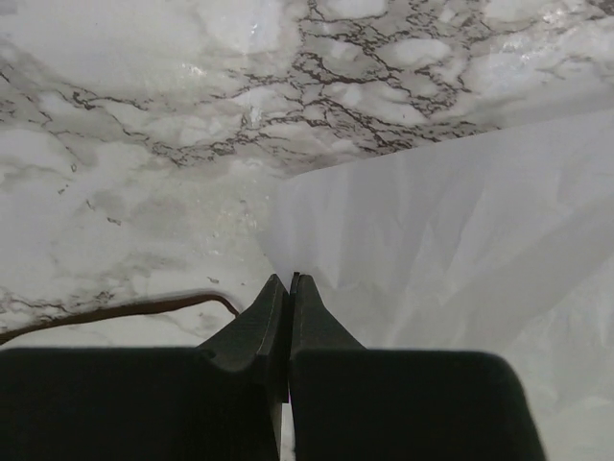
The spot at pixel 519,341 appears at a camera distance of 19.4 centimetres.
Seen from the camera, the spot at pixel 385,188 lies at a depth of 16.4 centimetres.
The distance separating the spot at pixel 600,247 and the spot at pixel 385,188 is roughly 10.3 centimetres.
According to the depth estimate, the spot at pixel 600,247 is 17.0 centimetres from the camera.
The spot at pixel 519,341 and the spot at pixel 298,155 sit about 14.9 centimetres from each other.
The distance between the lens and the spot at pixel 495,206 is 16.4 centimetres.
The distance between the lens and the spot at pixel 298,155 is 16.0 centimetres.
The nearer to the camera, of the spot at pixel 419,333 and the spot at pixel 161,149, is the spot at pixel 161,149.
